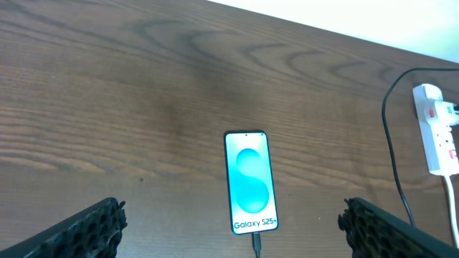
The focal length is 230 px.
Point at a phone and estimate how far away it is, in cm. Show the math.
Location: (249, 171)
Edge pixels: (246, 131), (255, 231)
Span in pixels = sqrt((255 - 246)**2 + (231 - 131)**2) = 100 px
Physical span ~ 15.8 cm
Depth = focal length * physical span / span in pixels = 230 * 15.8 / 100 = 36.3 cm
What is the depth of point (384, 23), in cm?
51.0
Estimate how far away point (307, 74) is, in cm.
47.6
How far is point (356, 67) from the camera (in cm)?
52.0
